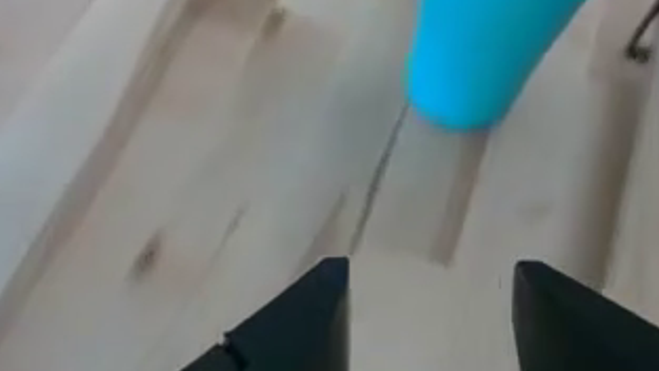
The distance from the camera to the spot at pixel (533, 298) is 9.2 cm.
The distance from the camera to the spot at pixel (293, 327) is 7.9 cm.
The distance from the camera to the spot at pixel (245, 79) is 39.1 cm.
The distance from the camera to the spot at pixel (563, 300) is 8.7 cm.
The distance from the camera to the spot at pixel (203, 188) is 35.4 cm.
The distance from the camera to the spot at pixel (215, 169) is 36.0 cm.
